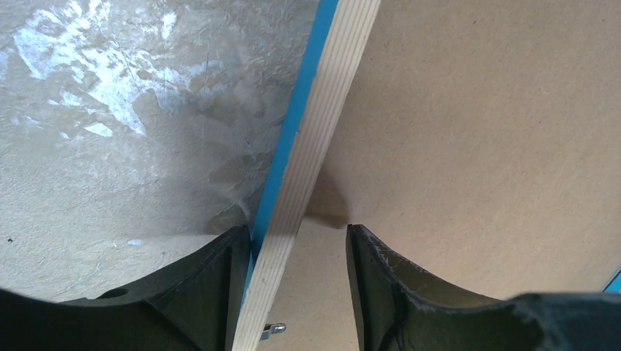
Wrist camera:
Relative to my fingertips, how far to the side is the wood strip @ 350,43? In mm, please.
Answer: Right by 20 millimetres.
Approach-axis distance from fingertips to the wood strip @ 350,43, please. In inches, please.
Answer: 1.1 inches.
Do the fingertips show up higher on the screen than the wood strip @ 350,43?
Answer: No.
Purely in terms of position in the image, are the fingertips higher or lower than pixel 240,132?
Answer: Lower.
